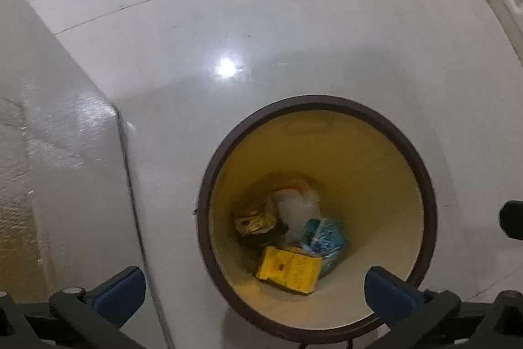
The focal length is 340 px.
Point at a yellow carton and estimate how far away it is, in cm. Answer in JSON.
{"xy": [290, 270], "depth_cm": 49.1}
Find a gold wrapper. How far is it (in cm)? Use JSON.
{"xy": [253, 223], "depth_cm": 49.8}
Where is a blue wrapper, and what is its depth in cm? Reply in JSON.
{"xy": [324, 239], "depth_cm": 50.3}
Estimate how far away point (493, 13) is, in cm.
69.0
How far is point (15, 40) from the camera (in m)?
0.21
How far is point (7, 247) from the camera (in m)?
0.16
